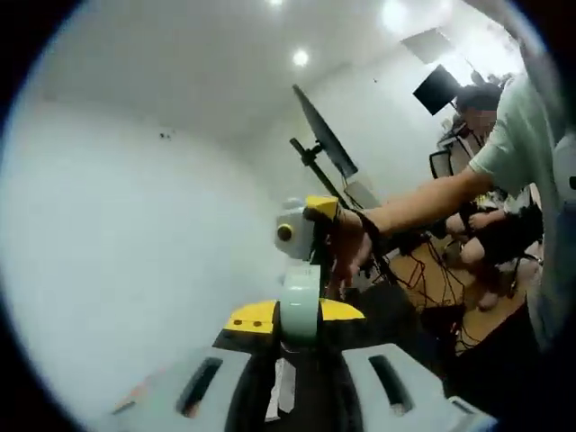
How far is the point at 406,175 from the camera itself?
2.103 m

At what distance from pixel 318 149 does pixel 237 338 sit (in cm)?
86.7

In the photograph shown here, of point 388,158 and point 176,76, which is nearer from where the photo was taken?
point 176,76

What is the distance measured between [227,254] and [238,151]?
1835 mm

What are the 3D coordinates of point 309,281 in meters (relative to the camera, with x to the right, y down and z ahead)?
(0.010, 0.038, 0.108)

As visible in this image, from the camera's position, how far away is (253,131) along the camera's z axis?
2.350 meters

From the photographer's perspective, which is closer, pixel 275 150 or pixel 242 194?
pixel 242 194

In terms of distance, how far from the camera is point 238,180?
77.19 inches

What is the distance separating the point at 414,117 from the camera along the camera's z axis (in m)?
1.915

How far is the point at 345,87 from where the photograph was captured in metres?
2.044

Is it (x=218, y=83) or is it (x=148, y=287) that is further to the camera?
(x=218, y=83)

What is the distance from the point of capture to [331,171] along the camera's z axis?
2326 mm

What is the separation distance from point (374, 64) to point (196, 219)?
9.610 ft

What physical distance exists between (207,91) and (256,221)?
129.3 cm

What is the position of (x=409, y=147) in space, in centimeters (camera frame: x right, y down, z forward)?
(154.8, -90.6, 202.0)

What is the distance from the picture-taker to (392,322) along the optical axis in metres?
0.412

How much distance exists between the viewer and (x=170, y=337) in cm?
47.3

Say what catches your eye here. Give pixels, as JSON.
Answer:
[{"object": "pale green sleeve", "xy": [517, 148]}, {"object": "white wall", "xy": [117, 234]}]
